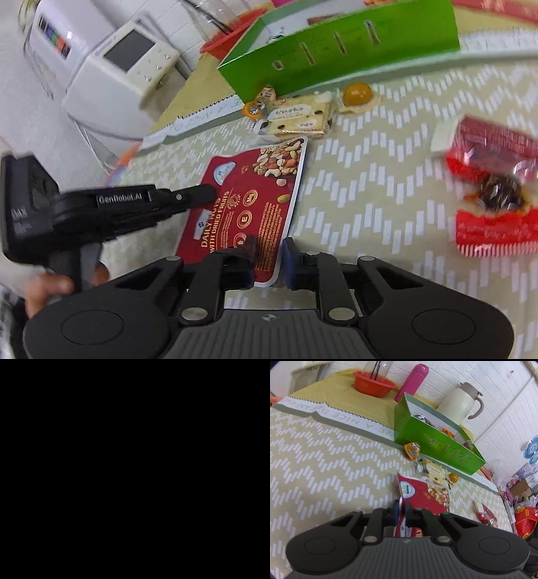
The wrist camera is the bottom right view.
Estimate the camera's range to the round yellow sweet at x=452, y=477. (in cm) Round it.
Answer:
about 28 cm
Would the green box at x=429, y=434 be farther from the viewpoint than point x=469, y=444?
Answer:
nope
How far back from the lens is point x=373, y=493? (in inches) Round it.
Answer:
about 6 in
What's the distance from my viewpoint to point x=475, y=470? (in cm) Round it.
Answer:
about 36 cm
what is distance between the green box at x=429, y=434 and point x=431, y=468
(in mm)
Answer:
about 69 mm
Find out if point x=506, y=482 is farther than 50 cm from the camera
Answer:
yep
